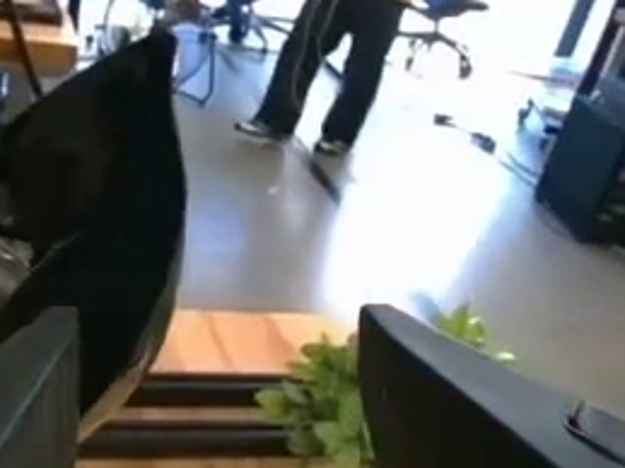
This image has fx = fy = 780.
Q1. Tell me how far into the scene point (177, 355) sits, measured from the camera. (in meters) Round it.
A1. 0.7m.

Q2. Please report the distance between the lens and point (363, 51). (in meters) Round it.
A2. 3.3m.

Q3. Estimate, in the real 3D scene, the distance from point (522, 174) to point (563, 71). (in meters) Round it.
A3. 1.3m.

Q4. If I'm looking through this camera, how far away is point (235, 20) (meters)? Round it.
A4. 4.6m.

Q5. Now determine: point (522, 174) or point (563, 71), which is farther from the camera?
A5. Point (563, 71).

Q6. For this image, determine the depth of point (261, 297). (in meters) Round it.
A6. 2.4m.

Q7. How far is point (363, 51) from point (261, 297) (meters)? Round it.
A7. 1.3m.

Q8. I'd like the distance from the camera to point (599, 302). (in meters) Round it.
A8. 3.0m.

